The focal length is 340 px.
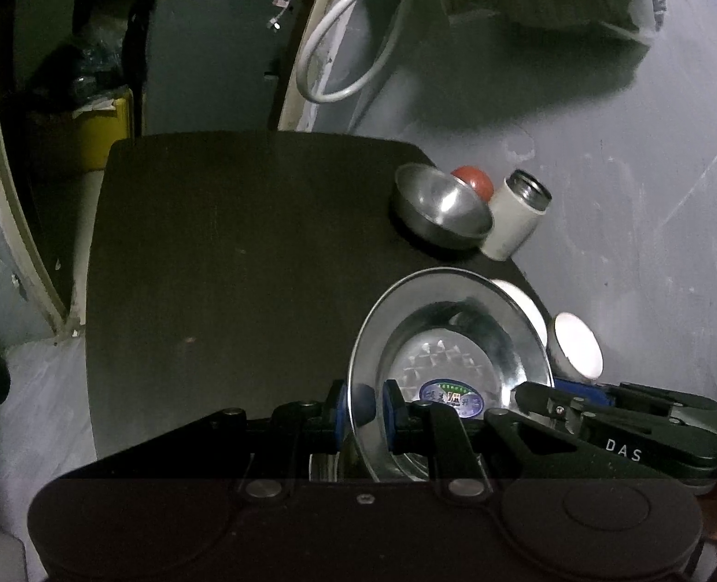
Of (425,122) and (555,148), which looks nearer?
(555,148)

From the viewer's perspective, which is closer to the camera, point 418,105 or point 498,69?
point 498,69

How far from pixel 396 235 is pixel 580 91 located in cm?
29.7

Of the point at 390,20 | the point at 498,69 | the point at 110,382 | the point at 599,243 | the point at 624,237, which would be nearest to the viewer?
the point at 110,382

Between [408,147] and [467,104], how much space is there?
130 millimetres

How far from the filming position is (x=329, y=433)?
9.6cm

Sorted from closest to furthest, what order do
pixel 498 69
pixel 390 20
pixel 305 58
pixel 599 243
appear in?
pixel 599 243, pixel 498 69, pixel 305 58, pixel 390 20

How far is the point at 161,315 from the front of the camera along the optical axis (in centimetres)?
23.5

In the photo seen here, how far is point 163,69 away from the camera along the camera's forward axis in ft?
2.326

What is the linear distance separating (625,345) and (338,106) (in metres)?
0.707

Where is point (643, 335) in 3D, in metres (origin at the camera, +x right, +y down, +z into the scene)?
(0.319, 0.048, 0.289)

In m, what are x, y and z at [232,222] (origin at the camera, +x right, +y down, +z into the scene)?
(-0.122, -0.067, 0.316)

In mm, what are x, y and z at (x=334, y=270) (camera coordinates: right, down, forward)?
(-22, -19, 322)

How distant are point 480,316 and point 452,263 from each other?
0.181 metres

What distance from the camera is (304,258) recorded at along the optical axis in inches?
12.57

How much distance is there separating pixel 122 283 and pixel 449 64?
1.803 feet

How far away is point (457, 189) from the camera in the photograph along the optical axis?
41.0cm

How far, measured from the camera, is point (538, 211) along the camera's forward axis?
0.365 m

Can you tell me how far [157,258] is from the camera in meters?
0.264

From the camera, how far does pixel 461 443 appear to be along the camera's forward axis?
77 millimetres

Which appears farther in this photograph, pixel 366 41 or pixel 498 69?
pixel 366 41

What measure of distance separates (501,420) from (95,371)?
0.250 m

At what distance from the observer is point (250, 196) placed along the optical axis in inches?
13.72
